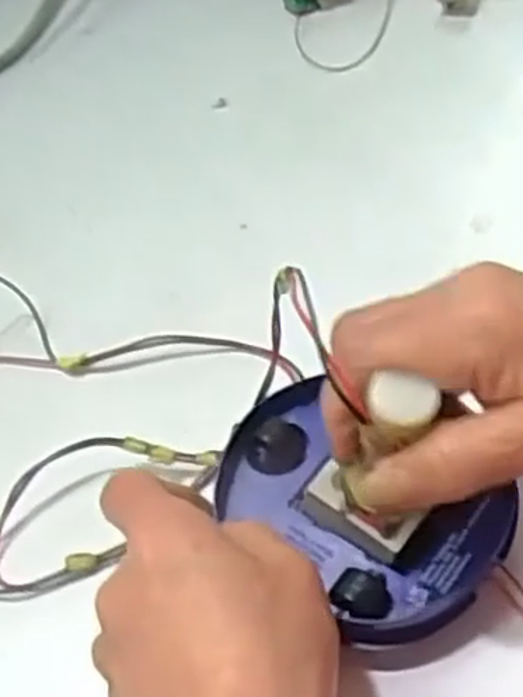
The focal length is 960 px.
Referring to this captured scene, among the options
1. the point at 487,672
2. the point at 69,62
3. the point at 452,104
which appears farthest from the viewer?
the point at 69,62

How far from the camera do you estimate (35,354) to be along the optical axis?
18.38 inches

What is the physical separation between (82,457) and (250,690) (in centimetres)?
16.6

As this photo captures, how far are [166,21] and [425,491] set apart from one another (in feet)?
1.492

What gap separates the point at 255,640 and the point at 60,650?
0.123m

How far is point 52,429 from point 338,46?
304 mm

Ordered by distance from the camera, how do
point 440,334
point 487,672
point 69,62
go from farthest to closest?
point 69,62 → point 487,672 → point 440,334

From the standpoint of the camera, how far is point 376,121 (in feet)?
1.828

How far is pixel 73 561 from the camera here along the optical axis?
1.260 ft

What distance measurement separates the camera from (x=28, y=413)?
1.472 feet

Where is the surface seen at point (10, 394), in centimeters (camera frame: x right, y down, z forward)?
(-11.3, 2.1, 45.6)

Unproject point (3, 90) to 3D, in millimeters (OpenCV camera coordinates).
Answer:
(-158, -160, 625)

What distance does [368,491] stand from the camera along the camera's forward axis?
0.303 meters

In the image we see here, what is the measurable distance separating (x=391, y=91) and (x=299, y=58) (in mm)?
62

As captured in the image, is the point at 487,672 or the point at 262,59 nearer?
the point at 487,672

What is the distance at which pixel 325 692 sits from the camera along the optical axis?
0.274m

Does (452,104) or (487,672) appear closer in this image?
(487,672)

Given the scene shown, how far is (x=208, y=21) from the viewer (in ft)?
2.096

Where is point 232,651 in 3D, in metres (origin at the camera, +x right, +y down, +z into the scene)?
(-0.008, 0.083, 0.265)

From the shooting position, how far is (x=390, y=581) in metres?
0.342

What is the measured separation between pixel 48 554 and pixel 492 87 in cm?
36.7

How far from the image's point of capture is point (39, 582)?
1.257ft
